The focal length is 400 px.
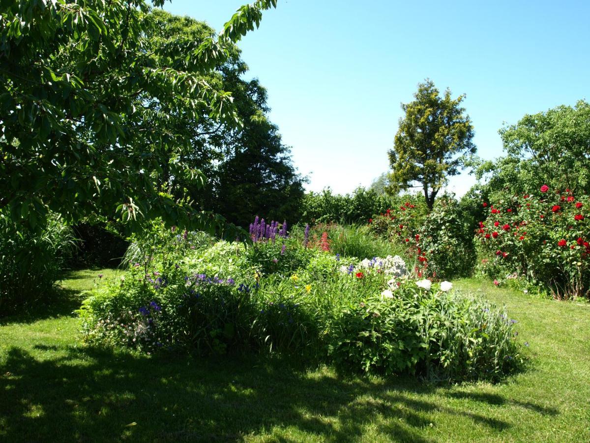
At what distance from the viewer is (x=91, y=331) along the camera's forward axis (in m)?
4.99

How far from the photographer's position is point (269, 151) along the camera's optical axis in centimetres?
1848

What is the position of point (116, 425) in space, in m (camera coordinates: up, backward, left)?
(-1.51, -3.00, 1.32)

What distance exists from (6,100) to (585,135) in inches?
671

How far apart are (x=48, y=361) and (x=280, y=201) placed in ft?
44.0

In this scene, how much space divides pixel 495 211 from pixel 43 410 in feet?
32.7

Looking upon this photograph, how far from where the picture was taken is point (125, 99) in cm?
396

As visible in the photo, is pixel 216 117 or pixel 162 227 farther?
pixel 162 227

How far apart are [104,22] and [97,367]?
139 inches

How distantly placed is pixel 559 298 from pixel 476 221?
15.1 feet

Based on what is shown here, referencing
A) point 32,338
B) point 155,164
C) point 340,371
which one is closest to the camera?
point 155,164

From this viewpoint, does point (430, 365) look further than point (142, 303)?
No

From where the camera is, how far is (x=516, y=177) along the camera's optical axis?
1476 centimetres

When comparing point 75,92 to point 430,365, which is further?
point 430,365

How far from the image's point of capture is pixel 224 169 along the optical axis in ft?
61.6

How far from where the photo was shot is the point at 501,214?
997 cm

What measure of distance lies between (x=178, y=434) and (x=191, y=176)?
257 cm

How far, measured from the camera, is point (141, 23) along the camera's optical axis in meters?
4.86

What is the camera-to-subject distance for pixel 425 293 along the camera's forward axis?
4855 mm

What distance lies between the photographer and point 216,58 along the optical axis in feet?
14.2

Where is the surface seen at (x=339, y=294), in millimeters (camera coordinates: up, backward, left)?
(-904, -5012, -551)

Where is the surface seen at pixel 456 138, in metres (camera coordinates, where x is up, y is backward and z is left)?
(4.38, -21.27, -8.46)

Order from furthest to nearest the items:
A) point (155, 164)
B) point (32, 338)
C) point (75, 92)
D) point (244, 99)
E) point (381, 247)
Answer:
point (244, 99) → point (381, 247) → point (32, 338) → point (155, 164) → point (75, 92)
